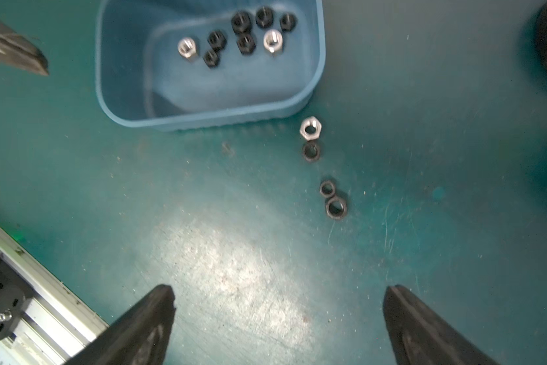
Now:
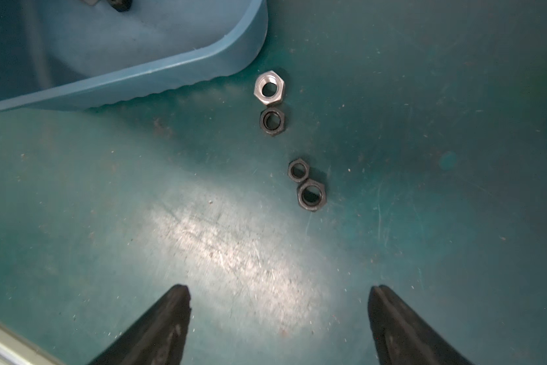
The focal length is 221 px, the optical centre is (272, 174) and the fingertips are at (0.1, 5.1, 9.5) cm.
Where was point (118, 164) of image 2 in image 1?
[190, 172]
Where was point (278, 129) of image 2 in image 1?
[314, 158]
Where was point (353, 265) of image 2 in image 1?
[364, 267]
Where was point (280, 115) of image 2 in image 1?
[317, 148]
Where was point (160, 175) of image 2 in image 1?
[220, 183]
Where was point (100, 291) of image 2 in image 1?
[159, 270]
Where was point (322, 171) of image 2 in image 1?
[344, 191]
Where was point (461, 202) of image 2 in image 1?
[449, 225]
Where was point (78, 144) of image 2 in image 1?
[162, 154]
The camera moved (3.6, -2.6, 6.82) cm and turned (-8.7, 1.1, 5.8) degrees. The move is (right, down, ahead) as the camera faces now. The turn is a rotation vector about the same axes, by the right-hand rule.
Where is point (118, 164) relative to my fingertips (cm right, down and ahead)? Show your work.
Same point in image 1: (190, 172)
Lens distortion: small
With the camera's turn undone = (190, 172) rotated by (8.7, -1.1, -5.8) degrees = (183, 147)
Disparity in x = 183 - 118 = 65 px
Pixels from centre = 183 - 272 = -89 px
Depth = (focal length · move right - pixels from centre · move ahead) / disparity = (221 · 3.6 - (-89) · 6.82) / 65 = (795.6 - (-606.98)) / 65 = 1402.58 / 65 = 21.6 cm
Right of the camera = (x - centre x) · depth / focal length = (118 - 272) · 21.6 / 221 = -15.1 cm
Down from the camera = (y - centre y) · depth / focal length = (164 - 174) · 21.6 / 221 = -1.0 cm
From the fingertips = (right, down, depth) - fingertips = (-15.1, -1.0, 21.6) - (0.1, 5.1, 9.5) = (-15.2, -6.1, 12.1) cm
Between the fingers? no
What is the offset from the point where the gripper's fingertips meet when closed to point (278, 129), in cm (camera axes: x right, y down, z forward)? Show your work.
Same point in image 1: (314, 158)
Lens distortion: small
With the camera's turn undone = (314, 158) rotated by (8.7, -1.1, -5.8) degrees = (307, 120)
Disparity in x = 307 - 278 = 29 px
Pixels from centre = 307 - 272 = 35 px
Depth = (focal length · move right - pixels from centre · move ahead) / disparity = (221 · 3.6 - 35 · 6.82) / 29 = (795.6 - 238.7) / 29 = 556.9 / 29 = 19.2 cm
Right of the camera ≈ 0.5 cm
Down from the camera ≈ -3.6 cm
From the fingertips = (right, down, depth) - fingertips = (0.5, -3.6, 19.2) - (0.1, 5.1, 9.5) = (0.4, -8.7, 9.7) cm
Between the fingers? no
